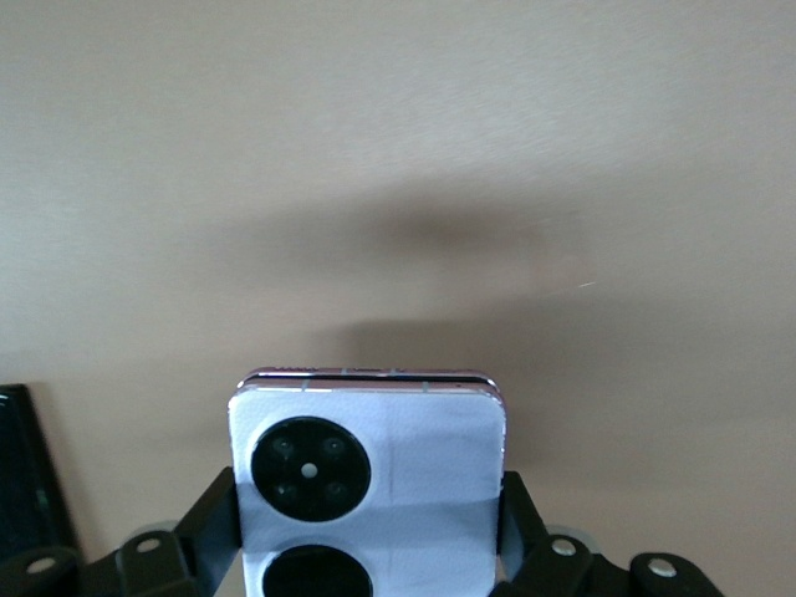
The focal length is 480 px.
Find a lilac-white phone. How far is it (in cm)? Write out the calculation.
Position in the image: (366, 472)
Opposite edges: (236, 482), (500, 482)
Size in the image = 500 - 236 = 264 px
True size ~ 7.2 cm
Distance = focal length * true size / size in the image = 480 * 7.2 / 264 = 13.1 cm
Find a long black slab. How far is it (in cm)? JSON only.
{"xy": [19, 472], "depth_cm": 23.4}
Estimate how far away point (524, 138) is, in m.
0.181
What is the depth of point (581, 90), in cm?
17.5
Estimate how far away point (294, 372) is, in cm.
13.5
